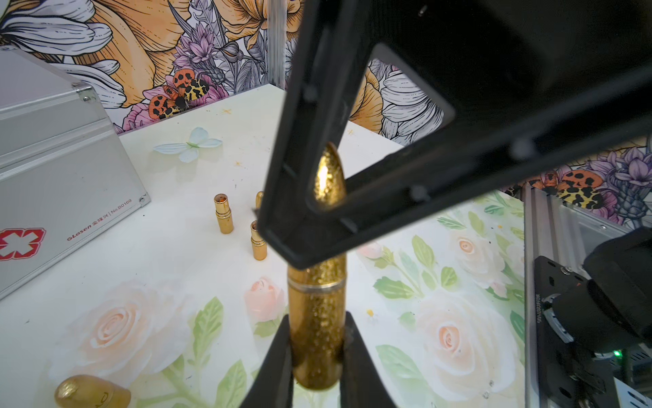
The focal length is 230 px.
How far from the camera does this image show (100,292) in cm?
26.0

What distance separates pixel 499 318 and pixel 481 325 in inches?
1.23

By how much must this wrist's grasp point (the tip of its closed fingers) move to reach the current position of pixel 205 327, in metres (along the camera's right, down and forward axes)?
(-0.124, 0.083, 0.155)

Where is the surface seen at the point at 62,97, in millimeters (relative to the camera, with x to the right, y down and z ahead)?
(-250, -91, 222)

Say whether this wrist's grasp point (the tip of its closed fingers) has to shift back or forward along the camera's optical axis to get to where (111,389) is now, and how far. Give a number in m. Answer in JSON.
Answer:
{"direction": "forward", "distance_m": 0.088}

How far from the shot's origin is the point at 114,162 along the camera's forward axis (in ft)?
0.934

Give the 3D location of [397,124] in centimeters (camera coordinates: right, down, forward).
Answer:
(21.1, -18.3, 61.6)

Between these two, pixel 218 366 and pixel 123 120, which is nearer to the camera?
pixel 218 366

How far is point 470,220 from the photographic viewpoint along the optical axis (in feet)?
1.366

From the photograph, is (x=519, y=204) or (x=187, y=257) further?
(x=519, y=204)

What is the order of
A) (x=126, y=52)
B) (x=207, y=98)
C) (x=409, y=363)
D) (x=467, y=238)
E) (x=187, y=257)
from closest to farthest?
(x=409, y=363) < (x=187, y=257) < (x=467, y=238) < (x=126, y=52) < (x=207, y=98)

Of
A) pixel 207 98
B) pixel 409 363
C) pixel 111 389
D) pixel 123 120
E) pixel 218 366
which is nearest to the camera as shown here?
pixel 111 389

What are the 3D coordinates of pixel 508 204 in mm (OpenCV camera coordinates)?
(379, 14, 458)

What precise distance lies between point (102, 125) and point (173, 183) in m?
0.138

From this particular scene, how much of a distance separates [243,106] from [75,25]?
305 mm

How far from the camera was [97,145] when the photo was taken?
262mm

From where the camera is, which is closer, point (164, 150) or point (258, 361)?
point (258, 361)

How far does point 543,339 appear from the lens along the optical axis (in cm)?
27.8

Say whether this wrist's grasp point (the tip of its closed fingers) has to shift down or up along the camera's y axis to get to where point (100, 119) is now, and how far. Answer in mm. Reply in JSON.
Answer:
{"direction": "up", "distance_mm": 132}

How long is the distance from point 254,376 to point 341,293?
0.707 ft

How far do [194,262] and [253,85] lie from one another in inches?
23.37

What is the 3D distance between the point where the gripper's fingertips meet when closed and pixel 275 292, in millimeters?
207

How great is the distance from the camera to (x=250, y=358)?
0.776 ft

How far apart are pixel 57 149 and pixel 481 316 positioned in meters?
0.521

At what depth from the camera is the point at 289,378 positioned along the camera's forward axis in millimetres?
73

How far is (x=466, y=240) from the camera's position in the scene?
38.3 cm

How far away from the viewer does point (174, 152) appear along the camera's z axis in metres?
0.439
